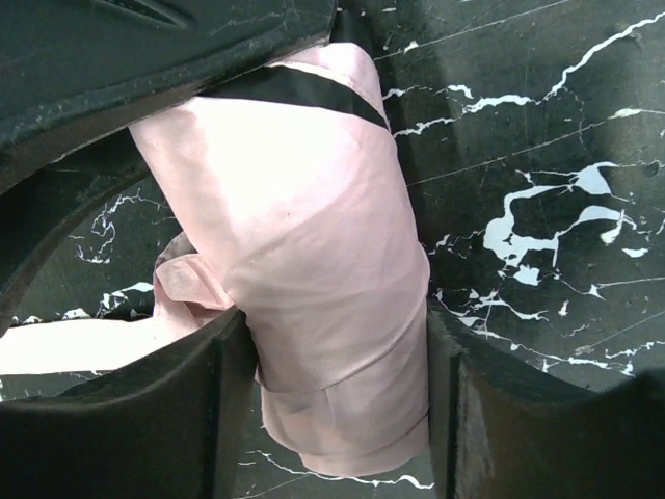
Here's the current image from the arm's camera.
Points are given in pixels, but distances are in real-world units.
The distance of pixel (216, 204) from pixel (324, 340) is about 4.5 centimeters.
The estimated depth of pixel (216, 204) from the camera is 10.9 centimeters.
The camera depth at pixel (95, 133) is 9.0 centimeters.
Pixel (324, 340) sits 12.1 centimeters from the camera.
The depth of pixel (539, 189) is 13.1 centimeters.
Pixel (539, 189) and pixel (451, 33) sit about 5.3 centimeters from each other.
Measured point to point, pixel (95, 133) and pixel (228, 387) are 6.3 centimeters apart.
